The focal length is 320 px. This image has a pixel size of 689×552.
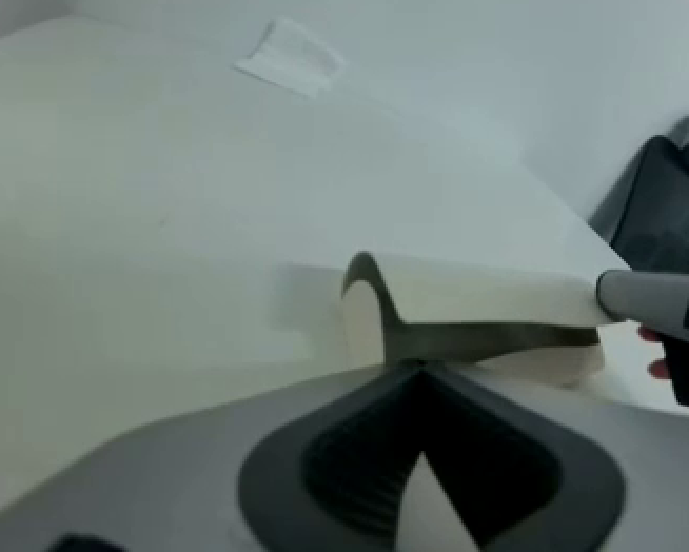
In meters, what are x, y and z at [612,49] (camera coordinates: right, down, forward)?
(0.498, -0.423, 0.363)

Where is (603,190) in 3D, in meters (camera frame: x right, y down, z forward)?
(0.704, -0.210, 0.661)

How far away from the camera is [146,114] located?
21.4 centimetres

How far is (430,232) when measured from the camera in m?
0.247

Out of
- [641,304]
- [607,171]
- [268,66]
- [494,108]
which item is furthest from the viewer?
[607,171]

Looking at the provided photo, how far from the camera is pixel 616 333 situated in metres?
0.228

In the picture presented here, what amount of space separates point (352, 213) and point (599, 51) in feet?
1.979

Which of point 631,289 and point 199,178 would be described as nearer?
point 631,289

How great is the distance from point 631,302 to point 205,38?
1.664ft

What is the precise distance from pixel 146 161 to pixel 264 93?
18.2cm

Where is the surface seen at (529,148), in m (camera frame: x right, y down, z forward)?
(0.370, -0.252, 0.531)

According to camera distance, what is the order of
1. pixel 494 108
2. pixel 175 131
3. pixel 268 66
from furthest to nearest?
pixel 494 108, pixel 268 66, pixel 175 131

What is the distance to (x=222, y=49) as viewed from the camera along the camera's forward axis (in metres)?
0.351

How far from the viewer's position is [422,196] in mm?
284

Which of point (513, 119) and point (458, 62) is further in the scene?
point (513, 119)

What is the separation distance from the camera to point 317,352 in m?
0.145

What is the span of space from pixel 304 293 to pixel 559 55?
586 mm

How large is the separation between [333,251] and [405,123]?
304 millimetres

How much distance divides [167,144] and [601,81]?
72.6 centimetres

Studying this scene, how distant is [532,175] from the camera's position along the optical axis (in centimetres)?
49.1

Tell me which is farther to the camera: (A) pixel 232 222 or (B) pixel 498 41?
(B) pixel 498 41

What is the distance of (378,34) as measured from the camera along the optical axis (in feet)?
1.165

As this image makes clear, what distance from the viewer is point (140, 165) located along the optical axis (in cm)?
18.0
